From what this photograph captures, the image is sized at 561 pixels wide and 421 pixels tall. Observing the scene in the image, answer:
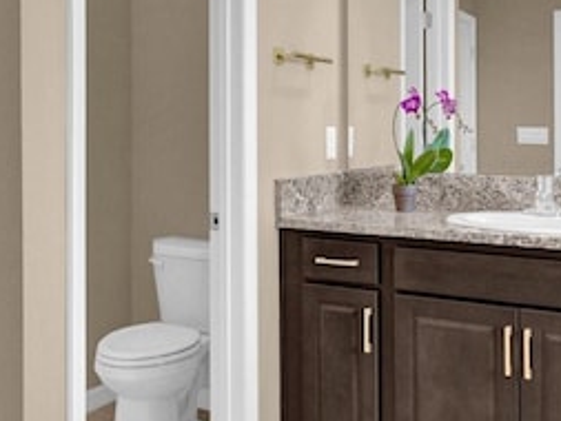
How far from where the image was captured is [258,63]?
265 centimetres

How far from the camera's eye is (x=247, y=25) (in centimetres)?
256

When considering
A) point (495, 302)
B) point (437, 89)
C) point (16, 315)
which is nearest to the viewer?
point (16, 315)

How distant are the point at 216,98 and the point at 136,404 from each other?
1.17 metres

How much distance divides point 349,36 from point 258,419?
145 centimetres

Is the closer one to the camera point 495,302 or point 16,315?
point 16,315

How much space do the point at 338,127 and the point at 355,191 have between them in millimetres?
256

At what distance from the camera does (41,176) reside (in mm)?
1759

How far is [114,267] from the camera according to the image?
3.62m

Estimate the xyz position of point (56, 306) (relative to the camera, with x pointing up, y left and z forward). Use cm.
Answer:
(-22, 50, 183)

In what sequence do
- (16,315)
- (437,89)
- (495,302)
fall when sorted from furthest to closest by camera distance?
1. (437,89)
2. (495,302)
3. (16,315)

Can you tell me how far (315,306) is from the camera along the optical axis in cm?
285

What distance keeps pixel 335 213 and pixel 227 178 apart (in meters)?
0.50

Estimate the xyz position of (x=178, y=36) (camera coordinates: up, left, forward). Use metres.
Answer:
(0.75, 0.44, 3.51)

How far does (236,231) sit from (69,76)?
96cm

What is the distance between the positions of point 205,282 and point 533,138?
1.33m

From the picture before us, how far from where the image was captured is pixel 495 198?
311cm

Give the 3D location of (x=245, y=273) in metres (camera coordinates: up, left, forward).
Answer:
(-0.20, 0.12, 2.68)

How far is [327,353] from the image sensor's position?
2849mm

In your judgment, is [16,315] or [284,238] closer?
[16,315]

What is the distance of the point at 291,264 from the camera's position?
2.86 m

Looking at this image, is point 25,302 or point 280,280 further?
point 280,280

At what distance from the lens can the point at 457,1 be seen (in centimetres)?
311
